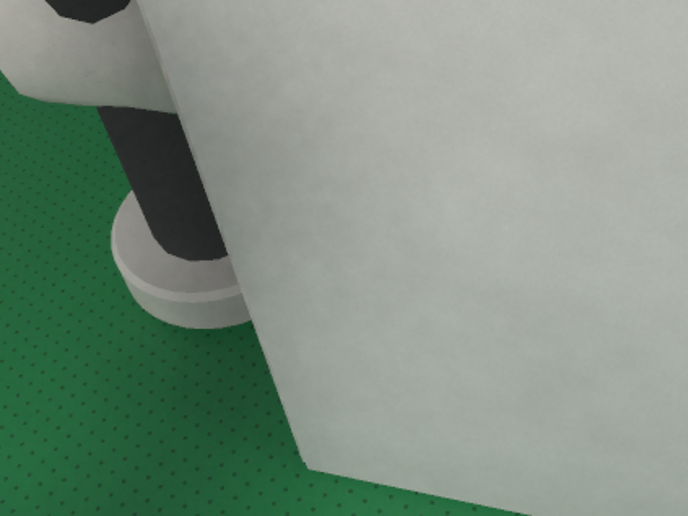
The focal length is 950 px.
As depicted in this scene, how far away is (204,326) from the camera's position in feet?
1.894

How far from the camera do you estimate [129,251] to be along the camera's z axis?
23.08 inches

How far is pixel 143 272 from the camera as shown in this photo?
0.574 meters

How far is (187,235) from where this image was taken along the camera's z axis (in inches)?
21.86

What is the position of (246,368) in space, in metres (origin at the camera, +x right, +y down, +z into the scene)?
(-0.058, 0.065, 0.562)

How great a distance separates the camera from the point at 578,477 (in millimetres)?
436

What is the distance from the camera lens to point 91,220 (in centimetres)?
65.8

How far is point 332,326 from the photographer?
394 millimetres

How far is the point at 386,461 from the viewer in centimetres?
47.9

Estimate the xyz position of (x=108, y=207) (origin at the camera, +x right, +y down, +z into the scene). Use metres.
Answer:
(-0.165, -0.035, 0.664)

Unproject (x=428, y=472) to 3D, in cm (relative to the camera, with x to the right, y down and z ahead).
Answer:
(4.2, 10.6, 47.5)

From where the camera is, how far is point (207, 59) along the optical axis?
0.294 metres
